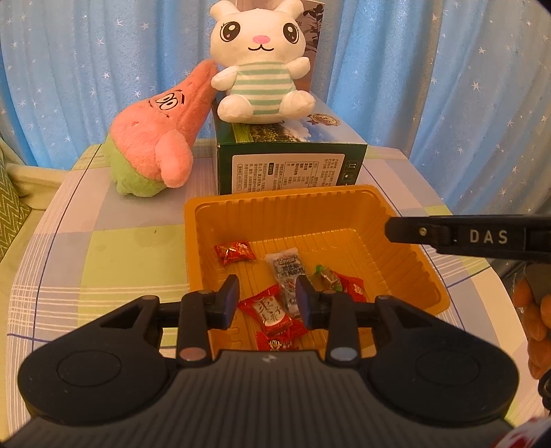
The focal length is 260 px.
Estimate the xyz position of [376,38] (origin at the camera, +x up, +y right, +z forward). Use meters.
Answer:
(0.460, 0.275, 0.495)

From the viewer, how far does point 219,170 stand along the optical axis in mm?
310

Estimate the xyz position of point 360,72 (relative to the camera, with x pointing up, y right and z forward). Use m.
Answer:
(0.391, 0.244, 0.577)

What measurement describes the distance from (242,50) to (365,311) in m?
0.29

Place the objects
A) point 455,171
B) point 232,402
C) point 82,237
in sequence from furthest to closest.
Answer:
point 455,171 → point 82,237 → point 232,402

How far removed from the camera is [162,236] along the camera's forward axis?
0.34 metres

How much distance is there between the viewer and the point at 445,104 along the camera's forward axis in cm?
57.2

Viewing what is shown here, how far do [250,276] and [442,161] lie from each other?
73.2 cm

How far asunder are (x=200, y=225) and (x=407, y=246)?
0.861ft

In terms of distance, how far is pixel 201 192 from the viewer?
1.350 ft

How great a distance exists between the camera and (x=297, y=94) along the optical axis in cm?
28.3

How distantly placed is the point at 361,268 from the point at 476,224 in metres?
0.26

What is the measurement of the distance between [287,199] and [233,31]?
8.93 inches

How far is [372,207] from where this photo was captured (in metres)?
0.36

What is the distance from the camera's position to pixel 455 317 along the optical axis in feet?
0.95

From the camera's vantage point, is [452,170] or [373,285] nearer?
[373,285]

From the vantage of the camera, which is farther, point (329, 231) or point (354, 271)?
point (329, 231)

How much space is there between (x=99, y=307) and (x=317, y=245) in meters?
0.30

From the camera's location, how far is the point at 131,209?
36.5 centimetres

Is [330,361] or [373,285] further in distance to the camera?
[373,285]

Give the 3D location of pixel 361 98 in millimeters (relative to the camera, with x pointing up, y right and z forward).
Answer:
(332, 257, 624)

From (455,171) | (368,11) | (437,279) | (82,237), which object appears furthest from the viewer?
(455,171)

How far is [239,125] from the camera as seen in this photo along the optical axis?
1.047 feet
